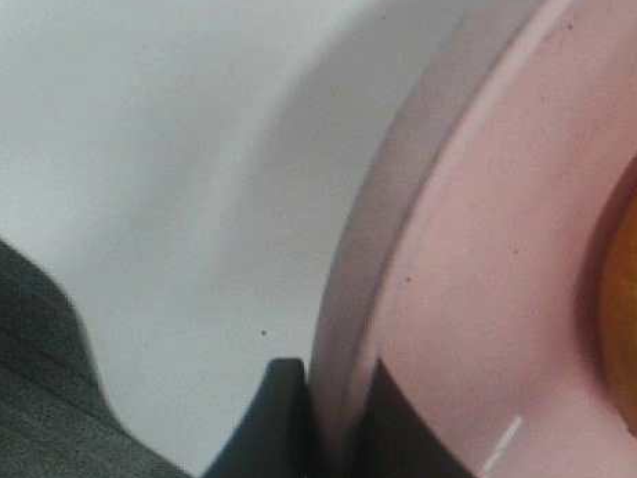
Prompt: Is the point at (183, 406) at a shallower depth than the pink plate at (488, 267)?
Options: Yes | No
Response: No

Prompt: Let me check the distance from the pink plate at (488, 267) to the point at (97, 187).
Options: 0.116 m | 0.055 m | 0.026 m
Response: 0.116 m

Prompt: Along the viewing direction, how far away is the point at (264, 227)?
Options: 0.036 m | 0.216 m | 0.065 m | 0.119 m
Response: 0.216 m

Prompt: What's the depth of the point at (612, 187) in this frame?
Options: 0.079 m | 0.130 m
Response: 0.130 m

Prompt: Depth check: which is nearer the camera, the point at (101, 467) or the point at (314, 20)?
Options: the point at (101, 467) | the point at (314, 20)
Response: the point at (314, 20)

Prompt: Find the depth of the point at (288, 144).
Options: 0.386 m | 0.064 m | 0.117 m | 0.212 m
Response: 0.212 m

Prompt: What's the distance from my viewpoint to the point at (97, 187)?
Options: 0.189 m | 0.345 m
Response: 0.189 m

